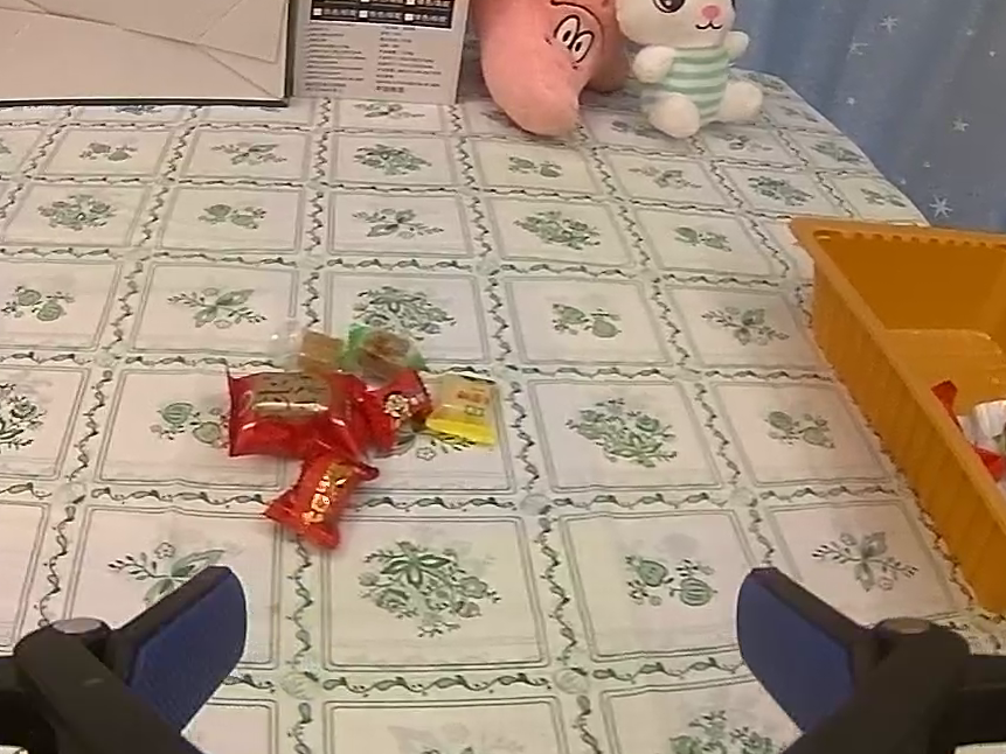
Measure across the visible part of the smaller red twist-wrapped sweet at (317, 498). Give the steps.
Physical span ≈ 3.6 cm
Edges: (297, 534), (341, 458)
Apparent span = sqrt((341 - 297)^2 + (534 - 458)^2) = 88 px
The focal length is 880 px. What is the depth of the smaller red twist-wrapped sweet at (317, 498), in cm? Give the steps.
Distance from the camera = focal length * physical span / apparent span = 880 * 3.6 / 88 = 36.0 cm
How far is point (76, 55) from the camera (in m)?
0.586
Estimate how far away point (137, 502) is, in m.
0.347
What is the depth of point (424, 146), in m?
0.621
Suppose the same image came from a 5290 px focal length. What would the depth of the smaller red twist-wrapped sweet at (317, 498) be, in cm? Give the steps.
Distance from the camera = focal length * physical span / apparent span = 5290 * 3.6 / 88 = 216.4 cm
